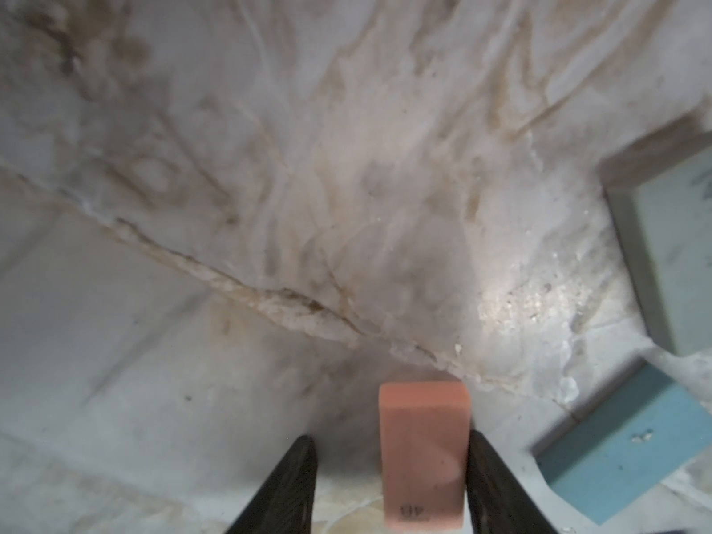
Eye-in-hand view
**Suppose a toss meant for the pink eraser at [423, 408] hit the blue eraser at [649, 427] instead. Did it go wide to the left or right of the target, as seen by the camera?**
right

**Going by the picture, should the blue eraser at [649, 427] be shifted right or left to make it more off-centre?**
right

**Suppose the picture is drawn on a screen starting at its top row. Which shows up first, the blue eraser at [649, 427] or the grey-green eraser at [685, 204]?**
the grey-green eraser

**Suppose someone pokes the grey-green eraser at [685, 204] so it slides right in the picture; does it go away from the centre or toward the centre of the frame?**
away from the centre

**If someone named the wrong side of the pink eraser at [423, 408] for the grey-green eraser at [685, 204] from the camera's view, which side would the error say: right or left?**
left

